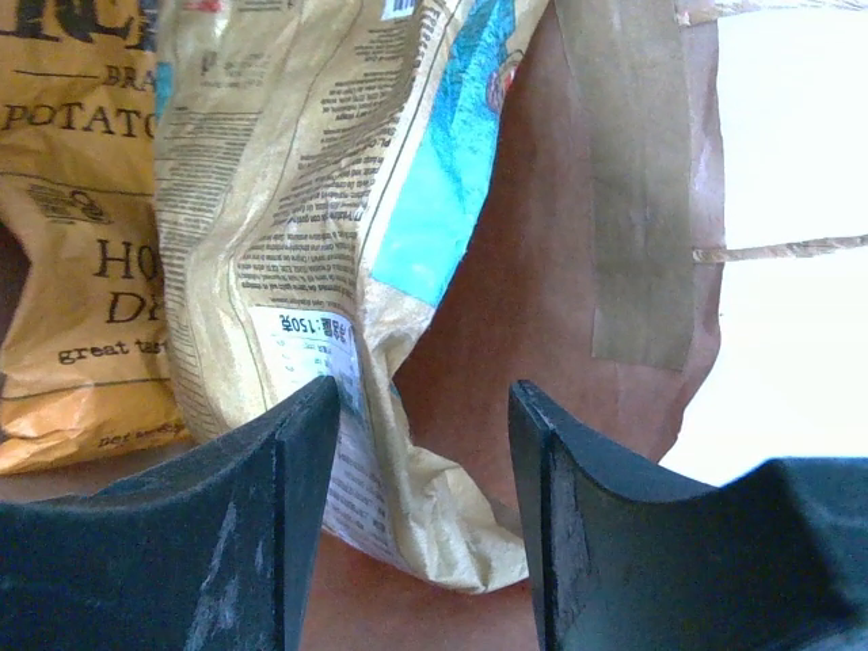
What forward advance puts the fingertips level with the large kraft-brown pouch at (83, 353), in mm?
49 mm
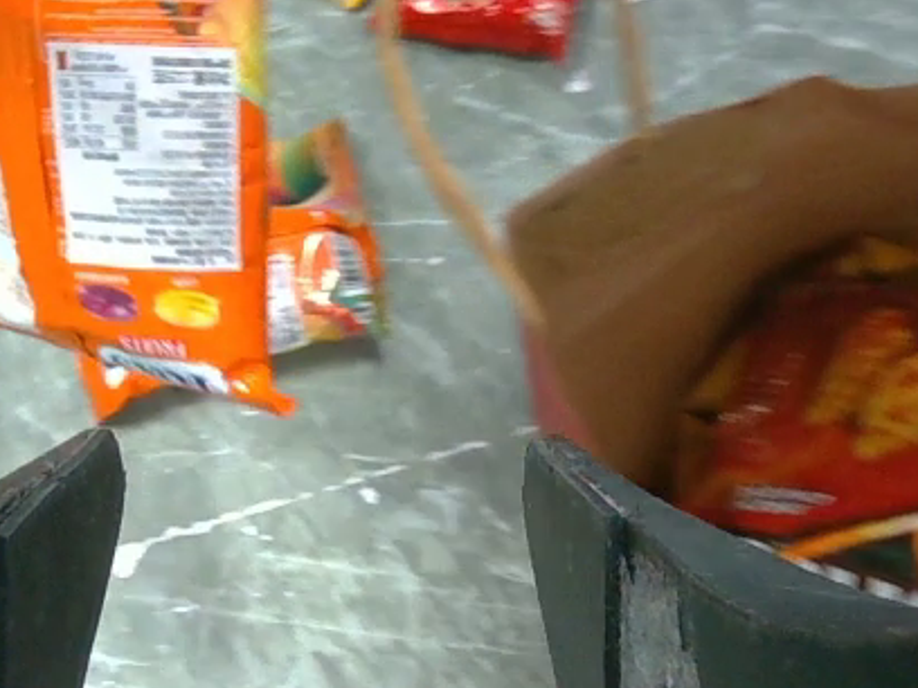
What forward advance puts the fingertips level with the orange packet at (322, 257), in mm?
231 mm
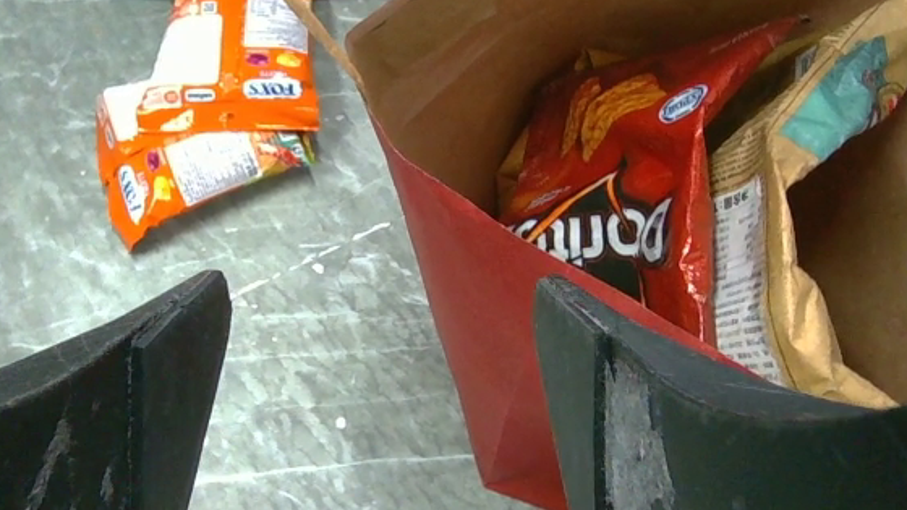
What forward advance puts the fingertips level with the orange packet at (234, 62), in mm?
308 mm
